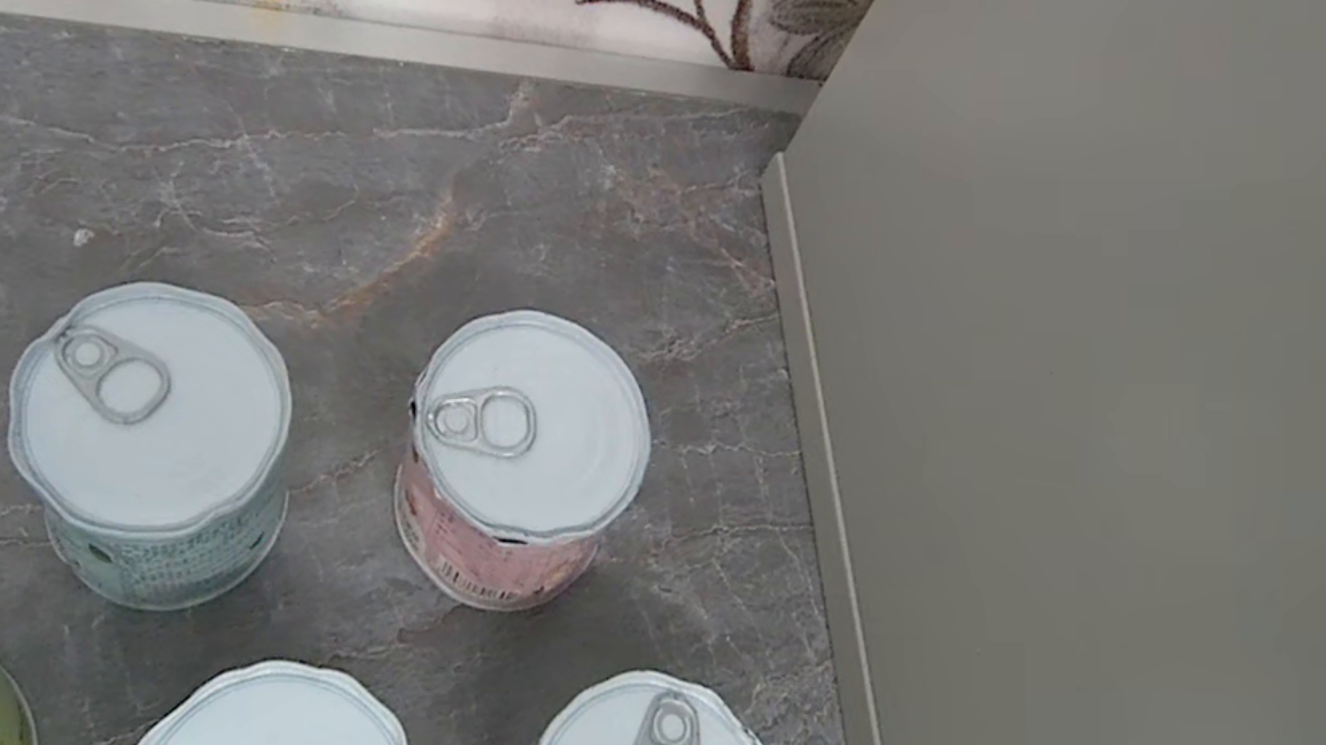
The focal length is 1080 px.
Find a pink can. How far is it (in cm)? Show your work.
Location: (523, 467)
Opposite edges: (434, 582), (592, 335)
Size in the image = sqrt((592 - 434)^2 + (582 - 335)^2) = 293 px
True size: about 9.1 cm
Depth = focal length * true size / size in the image = 1080 * 9.1 / 293 = 33.5 cm
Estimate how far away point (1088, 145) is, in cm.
28.5
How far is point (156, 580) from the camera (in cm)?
31.7
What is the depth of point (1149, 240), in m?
0.26
